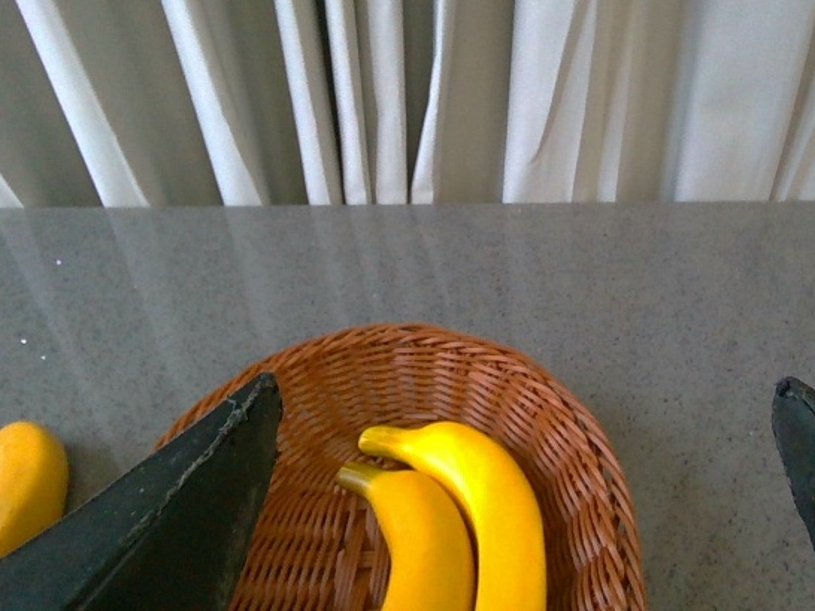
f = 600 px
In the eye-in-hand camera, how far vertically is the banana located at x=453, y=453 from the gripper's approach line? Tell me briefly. 17.8 cm down relative to the gripper axis.
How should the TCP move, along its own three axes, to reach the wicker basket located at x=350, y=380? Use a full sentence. Move the gripper 8.8 cm to the left, 17.9 cm down and 20.5 cm forward.
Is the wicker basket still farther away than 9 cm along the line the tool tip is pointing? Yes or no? Yes
